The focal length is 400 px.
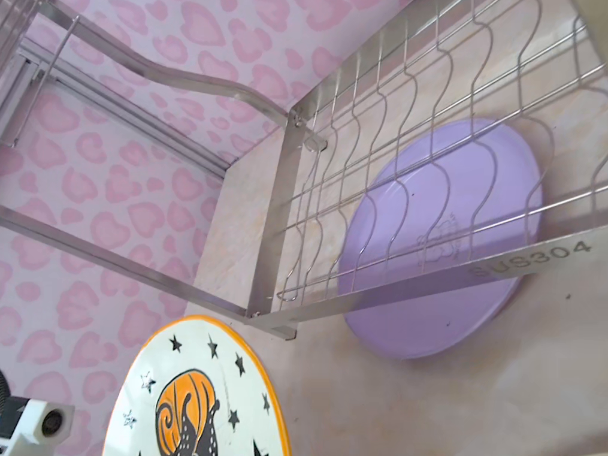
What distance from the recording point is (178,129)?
0.92 m

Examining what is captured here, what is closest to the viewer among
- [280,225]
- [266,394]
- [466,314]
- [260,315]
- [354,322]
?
[266,394]

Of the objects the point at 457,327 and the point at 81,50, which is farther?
the point at 81,50

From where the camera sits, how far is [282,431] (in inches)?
7.00

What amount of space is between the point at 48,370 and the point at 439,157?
0.74 m

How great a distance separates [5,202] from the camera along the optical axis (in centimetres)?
74.6

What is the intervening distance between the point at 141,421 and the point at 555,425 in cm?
28.0

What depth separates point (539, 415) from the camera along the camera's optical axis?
0.23 metres

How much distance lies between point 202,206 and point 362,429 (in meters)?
0.72

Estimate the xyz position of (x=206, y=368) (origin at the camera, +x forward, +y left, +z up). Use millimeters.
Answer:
(246, 60, -83)

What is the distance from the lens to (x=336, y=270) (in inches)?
17.53

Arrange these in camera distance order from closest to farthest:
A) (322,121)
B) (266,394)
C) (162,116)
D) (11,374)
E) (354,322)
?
(266,394) < (354,322) < (322,121) < (11,374) < (162,116)

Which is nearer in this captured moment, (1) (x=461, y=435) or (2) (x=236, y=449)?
(2) (x=236, y=449)

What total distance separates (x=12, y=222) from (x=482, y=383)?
0.37 m

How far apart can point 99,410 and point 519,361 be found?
760 mm

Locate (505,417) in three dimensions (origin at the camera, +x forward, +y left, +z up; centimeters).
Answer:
(24.0, -13.0, -11.4)

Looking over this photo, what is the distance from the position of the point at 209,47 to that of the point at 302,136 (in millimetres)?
267

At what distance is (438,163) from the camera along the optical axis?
36.7cm

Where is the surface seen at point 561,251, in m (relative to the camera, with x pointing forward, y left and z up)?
(0.206, -0.137, -0.012)

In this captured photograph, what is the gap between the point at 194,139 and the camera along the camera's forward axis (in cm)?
94.2

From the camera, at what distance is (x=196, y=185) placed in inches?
37.80

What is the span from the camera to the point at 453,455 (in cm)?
25.6

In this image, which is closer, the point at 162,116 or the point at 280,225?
the point at 280,225
